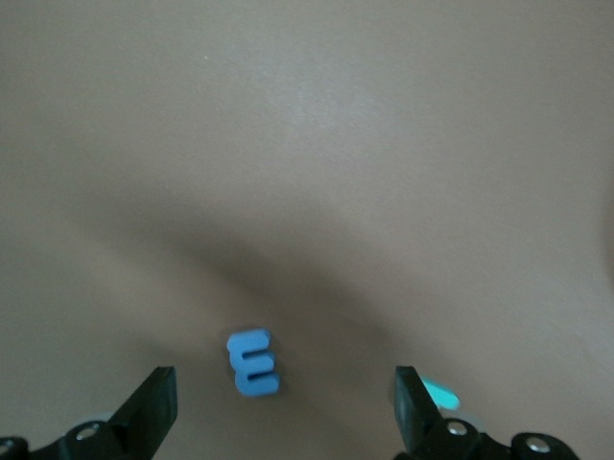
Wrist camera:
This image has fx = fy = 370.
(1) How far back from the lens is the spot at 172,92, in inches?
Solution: 7.7 inches.
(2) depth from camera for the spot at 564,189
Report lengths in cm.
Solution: 20.6 centimeters.
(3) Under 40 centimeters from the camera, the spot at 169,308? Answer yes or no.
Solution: Yes.
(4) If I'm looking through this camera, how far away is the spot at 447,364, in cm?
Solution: 21.9 centimeters.
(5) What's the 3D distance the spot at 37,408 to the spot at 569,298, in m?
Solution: 0.318 meters.
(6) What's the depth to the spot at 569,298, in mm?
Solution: 215 millimeters.
